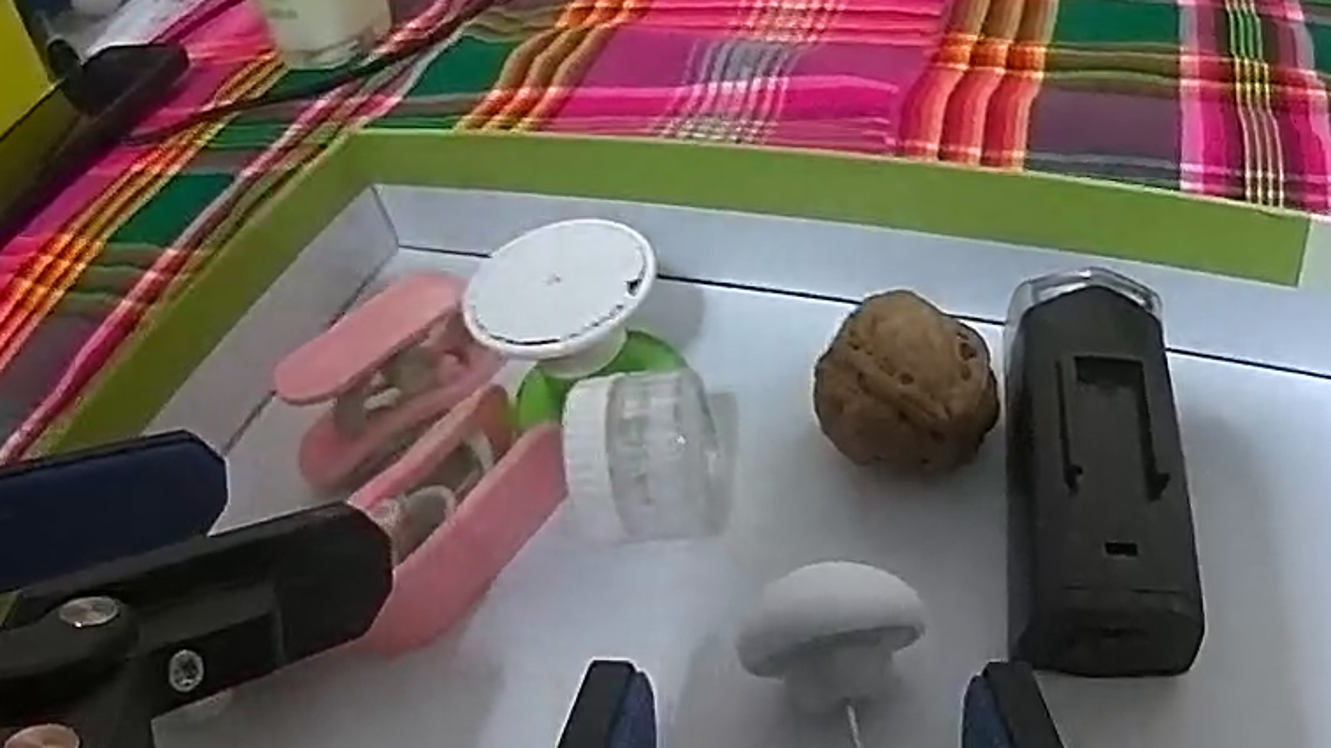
If the walnut must leave the photo by the nearest side, which way does it travel, left or right?
right
If the image is covered over from the bottom upward, is the walnut hidden before the white mushroom-shaped knob?
no
